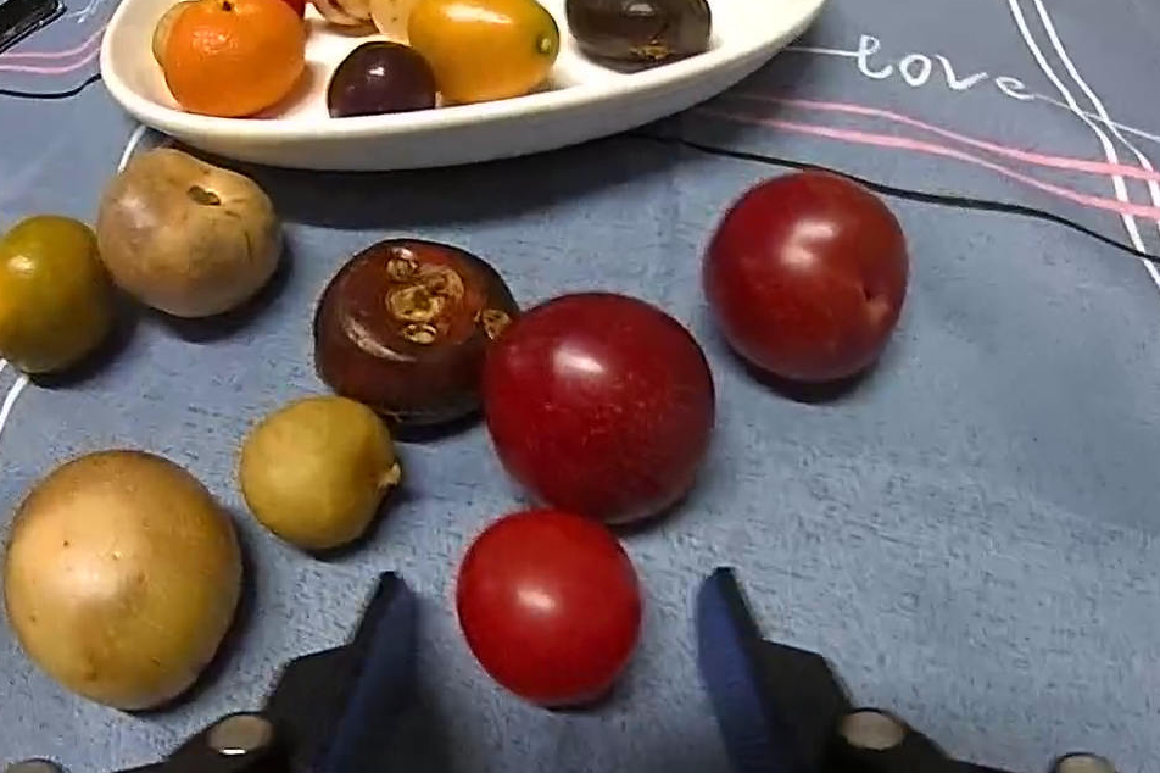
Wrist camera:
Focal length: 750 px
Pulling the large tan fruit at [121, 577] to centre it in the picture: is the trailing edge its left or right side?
left

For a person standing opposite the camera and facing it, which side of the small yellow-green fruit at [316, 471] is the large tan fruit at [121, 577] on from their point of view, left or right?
right

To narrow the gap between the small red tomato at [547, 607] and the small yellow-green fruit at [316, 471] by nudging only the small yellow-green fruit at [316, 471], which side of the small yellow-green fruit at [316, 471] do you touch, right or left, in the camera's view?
left

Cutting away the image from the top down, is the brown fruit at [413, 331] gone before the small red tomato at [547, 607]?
yes

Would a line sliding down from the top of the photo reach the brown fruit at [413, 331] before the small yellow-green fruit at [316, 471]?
yes

